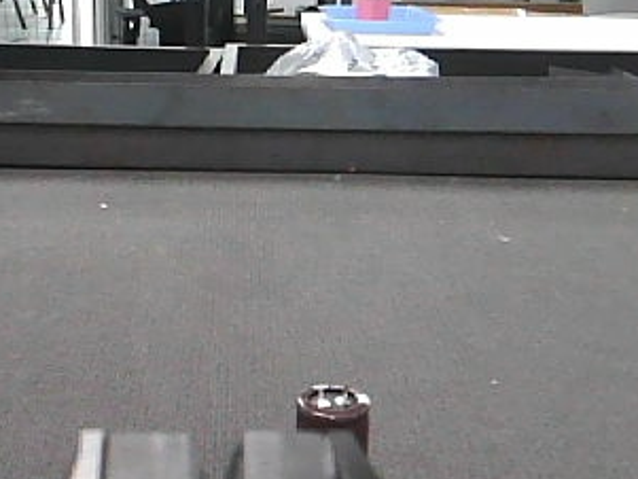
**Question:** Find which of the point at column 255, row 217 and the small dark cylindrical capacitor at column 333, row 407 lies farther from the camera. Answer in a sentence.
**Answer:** Seen from the camera, of the point at column 255, row 217 and the small dark cylindrical capacitor at column 333, row 407 the further one is the point at column 255, row 217.

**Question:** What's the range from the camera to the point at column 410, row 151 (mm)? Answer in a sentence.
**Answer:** The distance from the camera to the point at column 410, row 151 is 917 mm.

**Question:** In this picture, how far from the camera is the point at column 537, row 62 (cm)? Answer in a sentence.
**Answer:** The point at column 537, row 62 is at a depth of 189 cm.

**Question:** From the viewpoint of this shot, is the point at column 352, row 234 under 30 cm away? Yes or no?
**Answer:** no

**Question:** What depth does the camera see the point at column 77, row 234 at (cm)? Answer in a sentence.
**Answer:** Looking through the camera, the point at column 77, row 234 is about 74 cm away.

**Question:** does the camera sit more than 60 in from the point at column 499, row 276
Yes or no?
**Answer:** no

